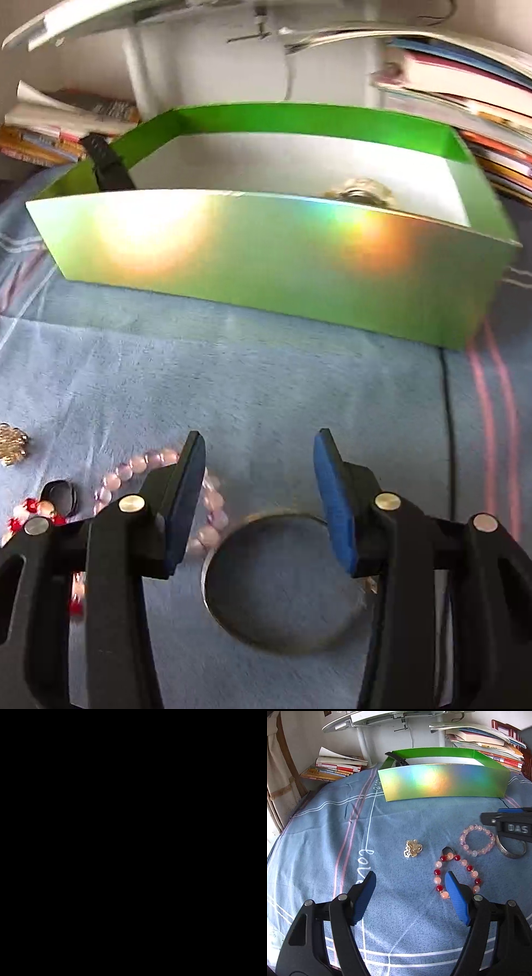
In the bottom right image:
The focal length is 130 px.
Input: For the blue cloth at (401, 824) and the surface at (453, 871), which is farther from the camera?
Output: My answer is the blue cloth at (401, 824).
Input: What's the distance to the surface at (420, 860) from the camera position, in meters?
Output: Approximately 0.157 m.
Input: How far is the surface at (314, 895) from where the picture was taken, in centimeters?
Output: Its depth is about 14.9 cm.
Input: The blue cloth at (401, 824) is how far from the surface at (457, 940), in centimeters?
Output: My estimate is 18.0 cm.
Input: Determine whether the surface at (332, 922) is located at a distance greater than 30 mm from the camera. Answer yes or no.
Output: yes
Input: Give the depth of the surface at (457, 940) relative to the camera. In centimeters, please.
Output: 8.8 cm, roughly.
